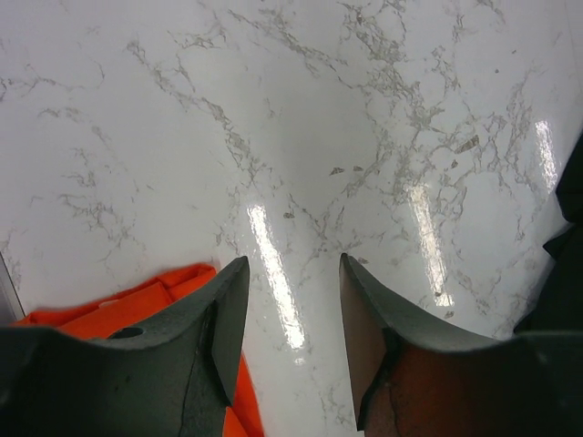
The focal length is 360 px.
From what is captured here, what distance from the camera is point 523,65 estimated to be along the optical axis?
32.6 cm

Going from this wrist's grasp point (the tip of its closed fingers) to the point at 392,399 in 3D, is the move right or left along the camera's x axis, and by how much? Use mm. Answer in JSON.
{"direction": "right", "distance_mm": 21}

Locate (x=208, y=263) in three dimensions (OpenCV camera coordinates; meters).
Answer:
(-0.087, 0.043, 0.353)

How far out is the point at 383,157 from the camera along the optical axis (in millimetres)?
338

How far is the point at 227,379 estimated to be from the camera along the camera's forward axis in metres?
0.104

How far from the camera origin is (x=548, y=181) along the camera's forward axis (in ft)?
1.111

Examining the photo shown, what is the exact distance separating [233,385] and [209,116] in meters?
0.275

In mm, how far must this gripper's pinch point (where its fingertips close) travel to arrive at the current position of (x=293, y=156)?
206

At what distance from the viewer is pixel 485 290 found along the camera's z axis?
0.353 m

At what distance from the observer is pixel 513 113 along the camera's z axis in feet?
1.087

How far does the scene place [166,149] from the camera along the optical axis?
34.0cm

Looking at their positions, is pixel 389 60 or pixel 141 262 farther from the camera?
pixel 141 262

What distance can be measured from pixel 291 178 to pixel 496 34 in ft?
0.751

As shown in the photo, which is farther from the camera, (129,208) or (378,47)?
(129,208)

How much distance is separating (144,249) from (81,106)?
14.8cm

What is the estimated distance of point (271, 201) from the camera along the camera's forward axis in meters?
0.345

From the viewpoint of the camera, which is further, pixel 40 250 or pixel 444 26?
pixel 40 250

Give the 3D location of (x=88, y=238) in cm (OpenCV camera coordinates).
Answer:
(-20.6, 1.9, 35.2)

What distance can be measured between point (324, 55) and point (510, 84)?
17.5 cm

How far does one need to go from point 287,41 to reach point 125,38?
15.0 centimetres

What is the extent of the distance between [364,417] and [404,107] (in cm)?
29.5

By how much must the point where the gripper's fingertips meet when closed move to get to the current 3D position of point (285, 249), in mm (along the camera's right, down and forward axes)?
(-9, 11, 201)

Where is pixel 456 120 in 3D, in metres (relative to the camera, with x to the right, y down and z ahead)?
(0.150, -0.093, 0.333)

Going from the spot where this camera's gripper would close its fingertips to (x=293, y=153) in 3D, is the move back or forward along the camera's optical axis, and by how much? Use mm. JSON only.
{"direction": "forward", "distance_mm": 189}

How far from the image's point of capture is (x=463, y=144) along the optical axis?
335mm
